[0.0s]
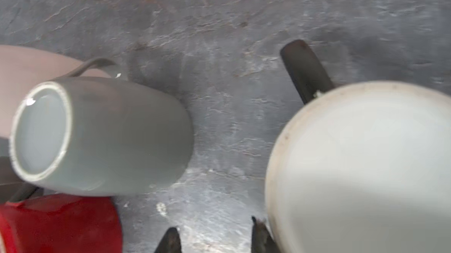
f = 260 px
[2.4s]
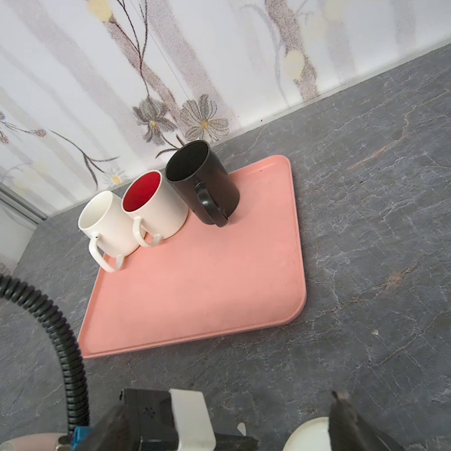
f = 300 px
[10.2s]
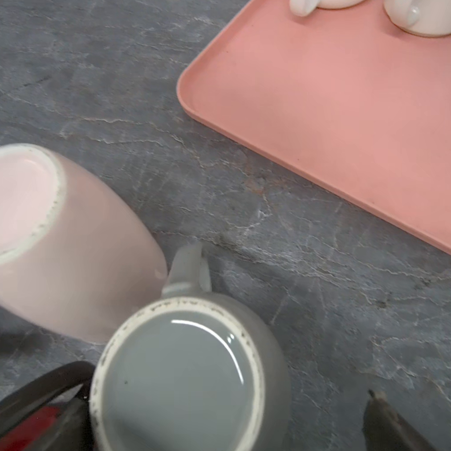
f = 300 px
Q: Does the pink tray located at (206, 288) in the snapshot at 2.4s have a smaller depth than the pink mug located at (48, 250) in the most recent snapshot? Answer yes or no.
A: no
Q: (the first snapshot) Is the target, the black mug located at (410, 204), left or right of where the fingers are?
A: right
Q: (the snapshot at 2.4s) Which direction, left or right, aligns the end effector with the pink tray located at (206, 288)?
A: left
